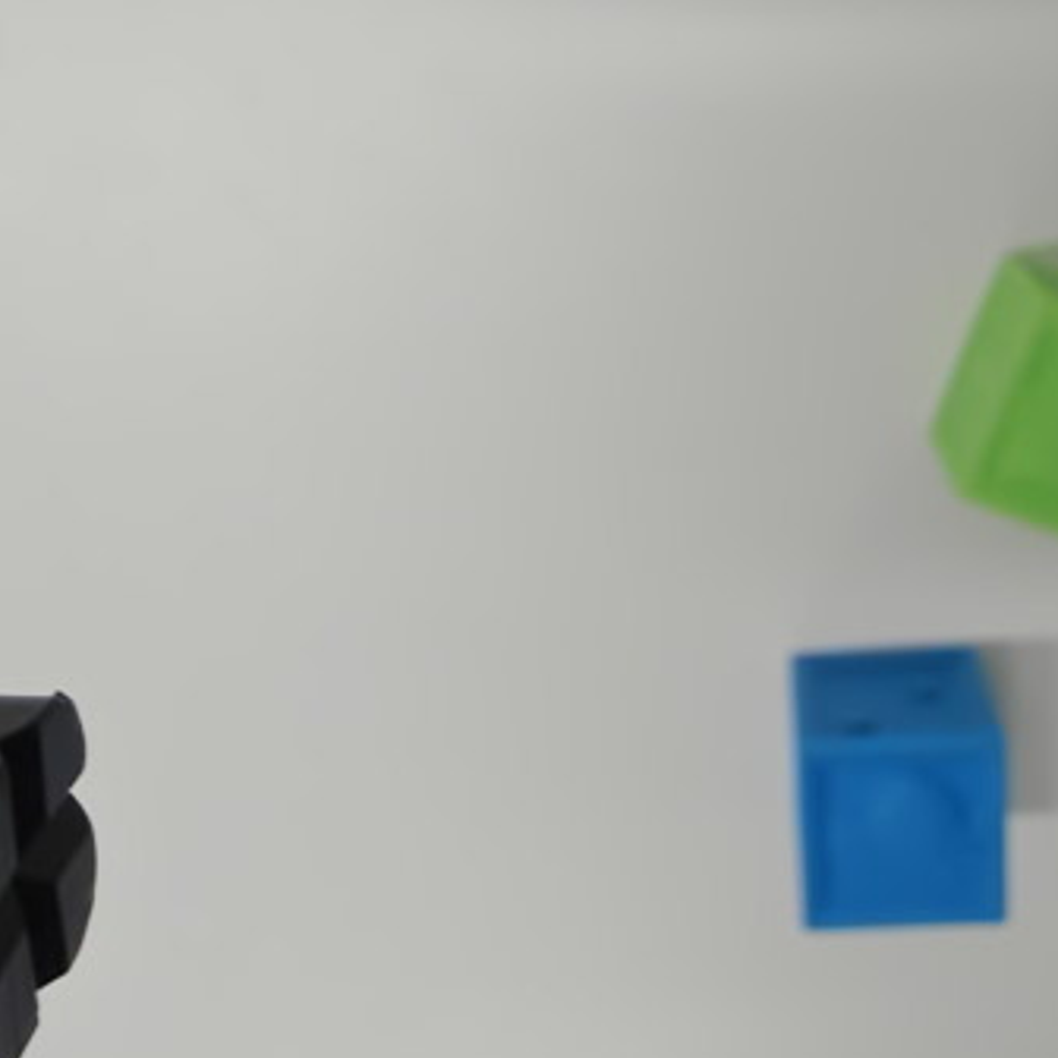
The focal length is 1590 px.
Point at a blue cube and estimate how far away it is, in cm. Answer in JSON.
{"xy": [898, 728], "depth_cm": 41.8}
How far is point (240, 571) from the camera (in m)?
0.453
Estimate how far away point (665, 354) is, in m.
0.441
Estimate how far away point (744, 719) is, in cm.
46.4
